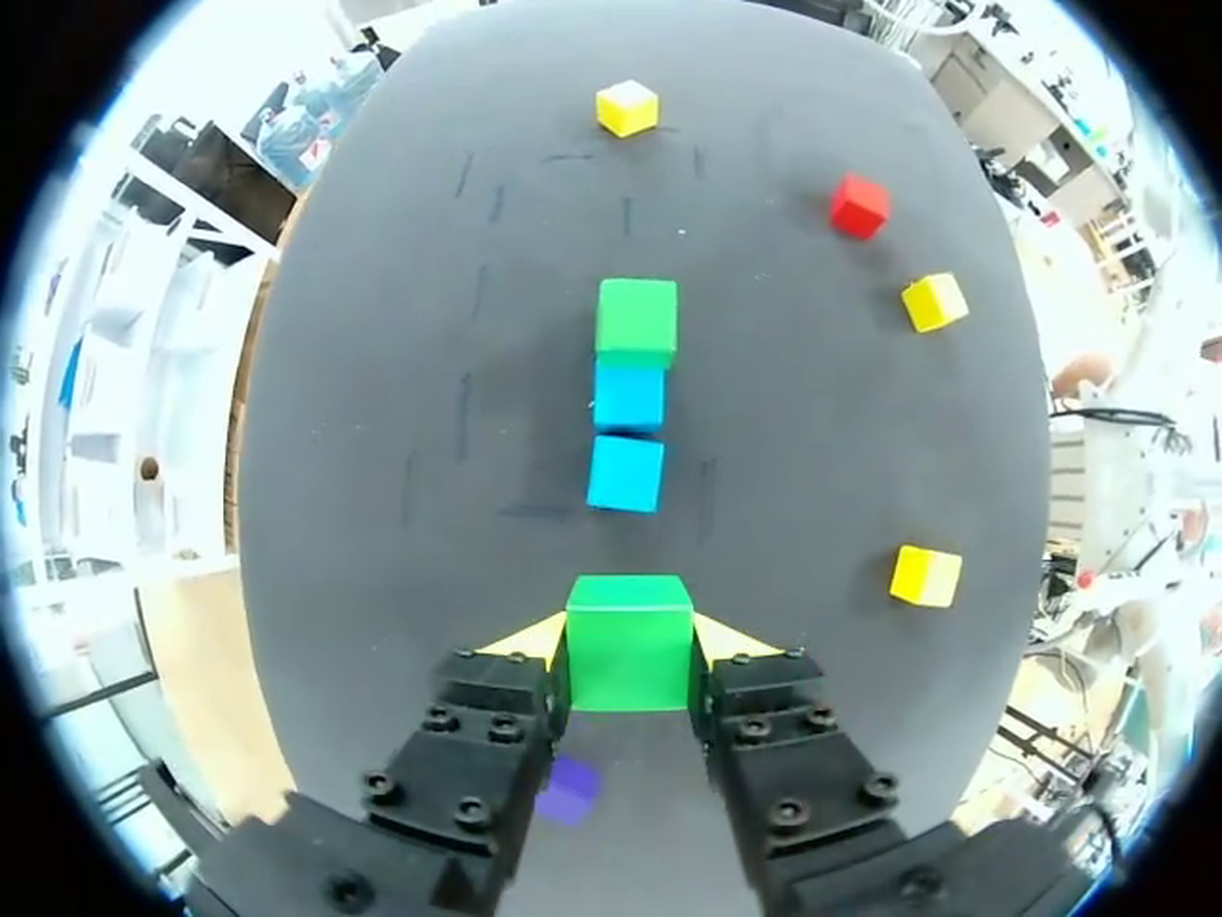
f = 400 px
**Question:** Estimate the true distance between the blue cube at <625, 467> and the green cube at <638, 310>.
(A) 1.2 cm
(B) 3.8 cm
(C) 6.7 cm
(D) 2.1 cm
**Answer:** (C)

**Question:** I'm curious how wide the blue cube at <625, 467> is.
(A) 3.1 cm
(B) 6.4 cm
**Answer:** (A)

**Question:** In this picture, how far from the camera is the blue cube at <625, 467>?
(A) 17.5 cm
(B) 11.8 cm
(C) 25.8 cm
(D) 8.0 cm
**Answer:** (A)

